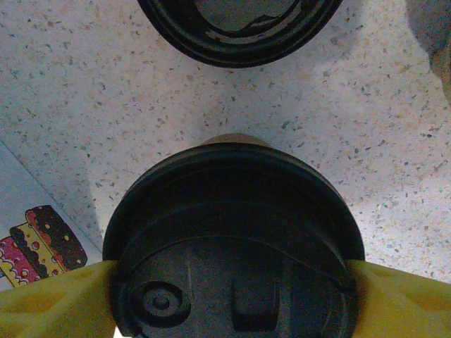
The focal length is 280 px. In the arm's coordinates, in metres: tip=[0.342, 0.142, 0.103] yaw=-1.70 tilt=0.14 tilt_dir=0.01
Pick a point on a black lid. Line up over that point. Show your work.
Black lid: pixel (232, 239)
Going straight down, the gripper lands at: (230, 274)
Offset right in the image ≈ 0.001 m
Offset up in the image ≈ 0.022 m
Image right, in the arm's axes = (cos(yaw), sin(yaw)) = (cos(-1.70), sin(-1.70)) = (-0.129, -0.992)
Image up, in the arm's axes = (-sin(yaw), cos(yaw)) = (0.992, -0.129)
Move = offset right · image right + offset up · image up = 0.001 · (-0.129, -0.992) + 0.022 · (0.992, -0.129) = (0.022, -0.004) m
Goal = tip + move = (0.342, 0.142) + (0.022, -0.004) = (0.364, 0.138) m
Length of the move = √(0.022² + (-0.004)²) = 0.022 m
Lined up already (within 0.02 m)? 0.022 ≥ 0.02, so no
